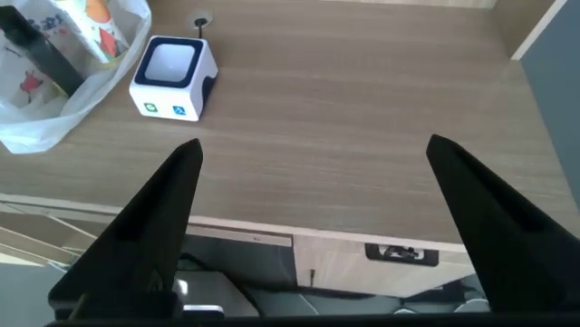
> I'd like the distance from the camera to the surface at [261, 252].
~104.7 centimeters.
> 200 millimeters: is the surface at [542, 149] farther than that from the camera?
Yes.
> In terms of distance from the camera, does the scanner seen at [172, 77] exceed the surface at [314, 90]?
No.
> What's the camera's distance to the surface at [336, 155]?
~43.0 centimeters.
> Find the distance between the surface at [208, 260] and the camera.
~103.6 centimeters.
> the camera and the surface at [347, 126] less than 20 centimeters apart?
No.
